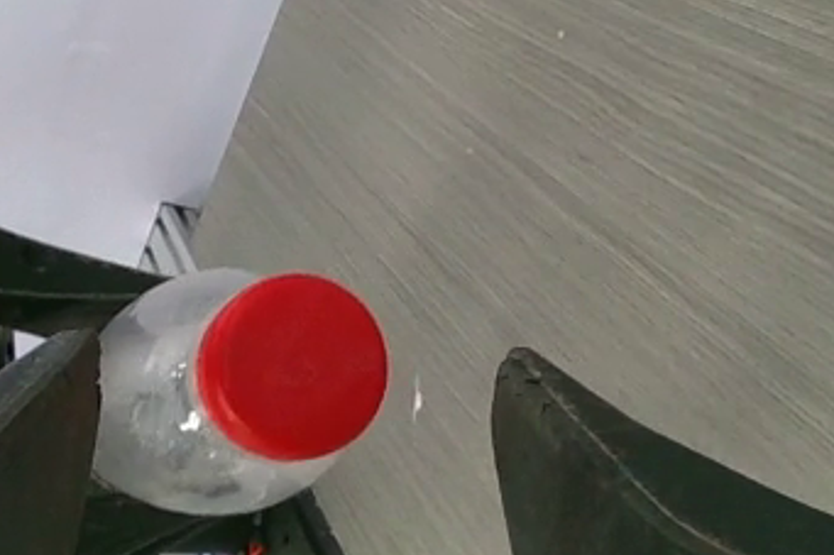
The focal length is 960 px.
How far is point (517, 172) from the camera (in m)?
0.437
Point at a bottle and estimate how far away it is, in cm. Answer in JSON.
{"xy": [238, 377], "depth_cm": 15.6}
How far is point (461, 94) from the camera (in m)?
0.483
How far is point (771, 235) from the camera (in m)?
0.321
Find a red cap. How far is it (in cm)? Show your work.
Pixel: (292, 355)
Edge pixels: (227, 435), (360, 302)
Size in the image = sqrt((360 - 227)^2 + (435 - 302)^2) = 188 px
Real size ≈ 3.1 cm
Distance from the camera = focal length * real size / size in the image = 960 * 3.1 / 188 = 15.8 cm
